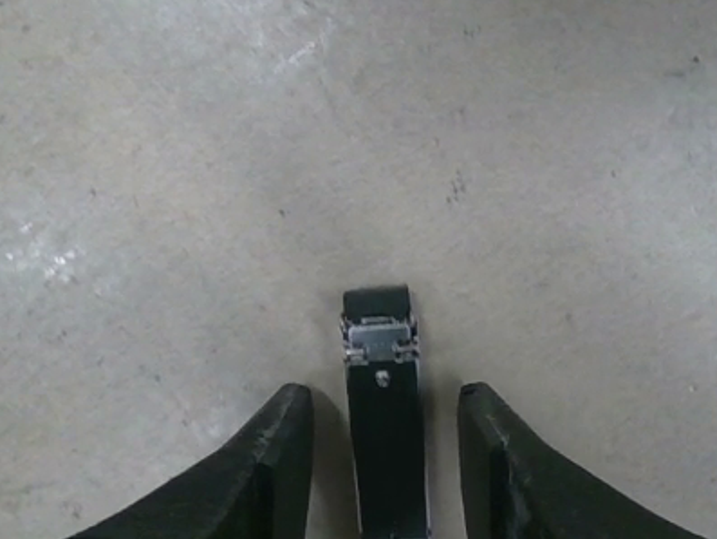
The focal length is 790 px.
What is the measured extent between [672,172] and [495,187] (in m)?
0.03

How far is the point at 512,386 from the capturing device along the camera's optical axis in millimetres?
150

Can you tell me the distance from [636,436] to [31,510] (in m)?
0.12

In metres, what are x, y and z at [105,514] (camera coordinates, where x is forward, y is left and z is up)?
(0.156, 0.051, -0.049)

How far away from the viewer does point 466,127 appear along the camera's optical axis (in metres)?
0.15

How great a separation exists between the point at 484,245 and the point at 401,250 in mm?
16

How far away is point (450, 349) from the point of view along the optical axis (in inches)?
5.90

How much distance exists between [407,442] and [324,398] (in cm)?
1.9

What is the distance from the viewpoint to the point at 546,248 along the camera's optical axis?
147 mm

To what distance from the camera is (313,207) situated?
0.15 metres

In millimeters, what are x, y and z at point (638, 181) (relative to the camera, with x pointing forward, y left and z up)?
(145, -52, 16)

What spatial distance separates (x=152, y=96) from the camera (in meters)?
0.15

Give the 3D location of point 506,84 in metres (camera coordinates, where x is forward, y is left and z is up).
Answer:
(0.145, -0.027, 0.034)

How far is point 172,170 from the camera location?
14.9 cm

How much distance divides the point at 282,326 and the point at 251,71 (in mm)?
47

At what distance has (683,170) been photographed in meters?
0.14

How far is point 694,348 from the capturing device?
0.486ft
